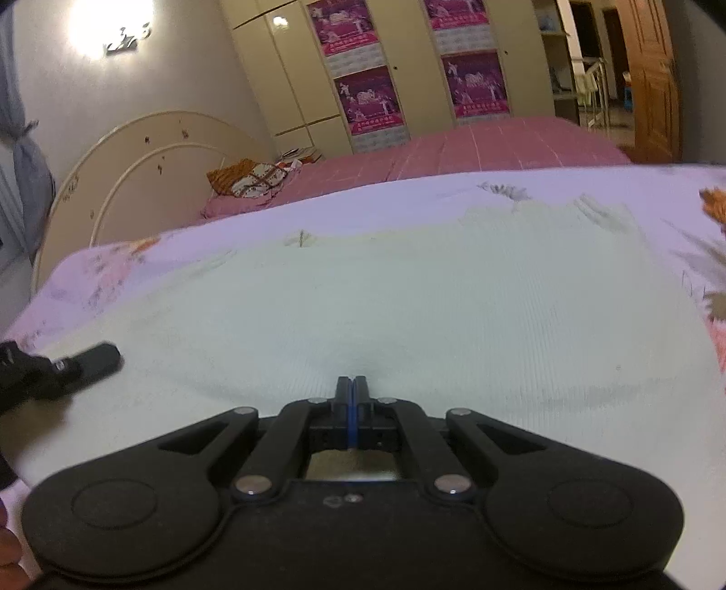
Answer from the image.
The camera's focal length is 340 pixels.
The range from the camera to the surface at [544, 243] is 0.6 feet.
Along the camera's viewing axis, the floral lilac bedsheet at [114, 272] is 1.4 feet out.
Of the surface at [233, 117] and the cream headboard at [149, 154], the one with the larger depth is the surface at [233, 117].
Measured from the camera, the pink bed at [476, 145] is 4.2 feet away.
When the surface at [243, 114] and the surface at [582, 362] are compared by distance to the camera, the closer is the surface at [582, 362].
